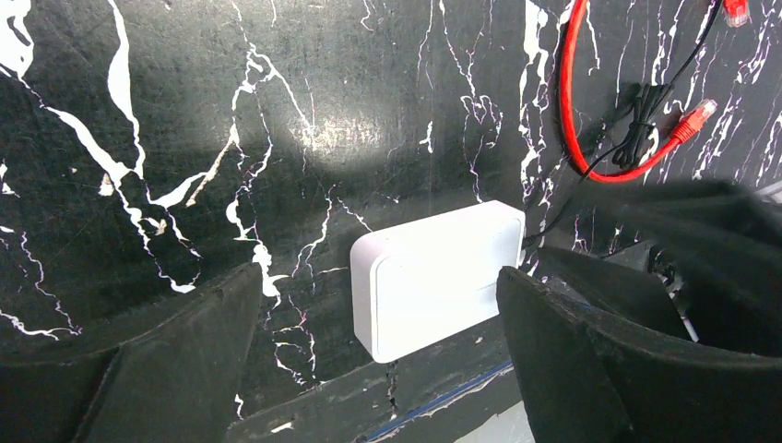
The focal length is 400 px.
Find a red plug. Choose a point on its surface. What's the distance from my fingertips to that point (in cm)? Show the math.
Where the fingertips would meet: at (377, 273), depth ≈ 14.9 cm
Red plug: at (693, 120), depth ≈ 31.8 cm
Forward = object depth - fingertip depth = 31.8 - 14.9 = 16.9 cm
Right of the fingertips ≈ 25.3 cm
Down from the fingertips ≈ -10.2 cm
Straight-line distance = √(forward² + right² + down²) = √(16.9² + 25.3² + (-10.2)²) = 32.1 cm
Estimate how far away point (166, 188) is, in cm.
15.1
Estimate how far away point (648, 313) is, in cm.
21.4
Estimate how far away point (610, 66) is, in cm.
25.6
